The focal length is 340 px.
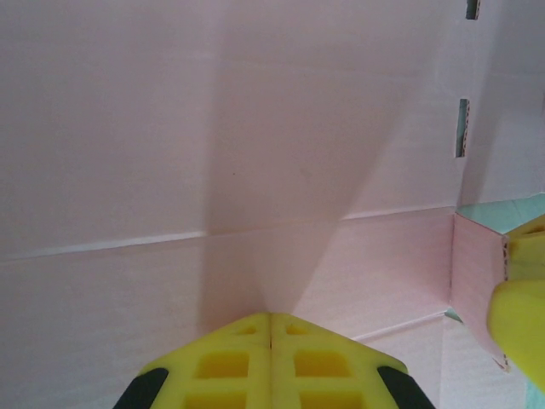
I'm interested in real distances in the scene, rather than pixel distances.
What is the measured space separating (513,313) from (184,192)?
81 millimetres

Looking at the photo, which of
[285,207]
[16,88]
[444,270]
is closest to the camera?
[16,88]

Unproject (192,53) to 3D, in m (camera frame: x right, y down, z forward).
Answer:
(-0.018, -0.036, 0.078)

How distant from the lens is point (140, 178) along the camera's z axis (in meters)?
0.08

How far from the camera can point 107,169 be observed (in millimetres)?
74

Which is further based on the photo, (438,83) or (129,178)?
(438,83)

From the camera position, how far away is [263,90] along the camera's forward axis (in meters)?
0.09

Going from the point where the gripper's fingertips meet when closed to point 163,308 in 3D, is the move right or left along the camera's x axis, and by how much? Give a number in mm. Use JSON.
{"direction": "left", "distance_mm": 27}

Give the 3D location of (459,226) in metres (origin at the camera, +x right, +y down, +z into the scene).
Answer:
(0.067, 0.007, 0.117)

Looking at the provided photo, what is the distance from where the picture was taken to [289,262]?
0.313ft

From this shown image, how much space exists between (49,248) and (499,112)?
149 mm

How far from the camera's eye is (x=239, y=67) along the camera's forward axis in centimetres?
8.3

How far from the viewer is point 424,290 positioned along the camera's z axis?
0.389 ft

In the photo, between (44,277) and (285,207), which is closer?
(44,277)

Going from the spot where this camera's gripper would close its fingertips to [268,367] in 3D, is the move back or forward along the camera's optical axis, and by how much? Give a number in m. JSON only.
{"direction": "back", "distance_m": 0.030}

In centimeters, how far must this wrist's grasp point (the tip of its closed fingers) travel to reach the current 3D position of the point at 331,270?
2.6

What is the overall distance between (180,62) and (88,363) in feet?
0.24

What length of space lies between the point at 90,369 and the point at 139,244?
0.104ft

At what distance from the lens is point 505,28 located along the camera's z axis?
0.12 m

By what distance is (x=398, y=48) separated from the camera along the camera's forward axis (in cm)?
10.1

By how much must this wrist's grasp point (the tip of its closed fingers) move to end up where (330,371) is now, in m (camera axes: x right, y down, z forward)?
(0.013, 0.001, -0.021)

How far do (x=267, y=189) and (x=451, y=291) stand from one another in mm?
84

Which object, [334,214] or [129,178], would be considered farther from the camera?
[334,214]

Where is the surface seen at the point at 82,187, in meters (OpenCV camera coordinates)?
(-0.040, -0.004, 0.072)

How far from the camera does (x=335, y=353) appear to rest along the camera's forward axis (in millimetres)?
70

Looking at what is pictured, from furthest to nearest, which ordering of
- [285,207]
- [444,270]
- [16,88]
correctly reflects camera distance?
[444,270] → [285,207] → [16,88]

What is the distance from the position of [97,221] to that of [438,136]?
10.6 centimetres
